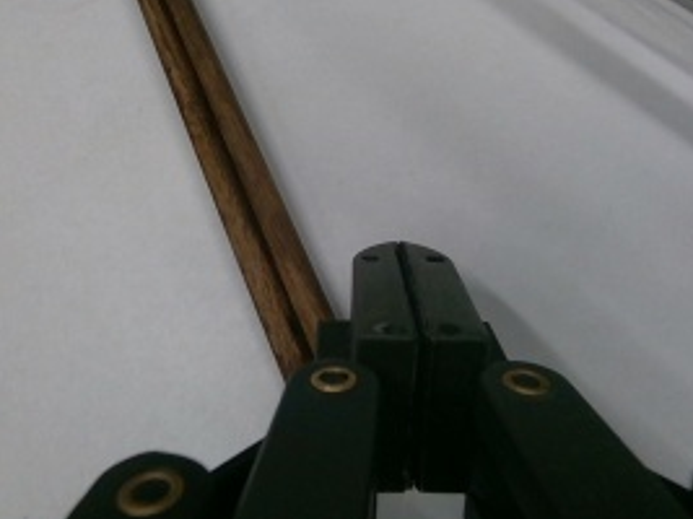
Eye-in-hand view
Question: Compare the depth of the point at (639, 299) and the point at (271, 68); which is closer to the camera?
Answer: the point at (639, 299)

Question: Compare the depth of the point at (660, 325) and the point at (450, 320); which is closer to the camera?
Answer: the point at (450, 320)

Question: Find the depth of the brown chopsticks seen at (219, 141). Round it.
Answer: 0.13 metres

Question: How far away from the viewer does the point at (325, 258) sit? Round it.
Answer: 0.11 metres

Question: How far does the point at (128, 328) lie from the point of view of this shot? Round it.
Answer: 0.12 metres

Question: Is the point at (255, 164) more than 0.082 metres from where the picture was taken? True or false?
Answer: true

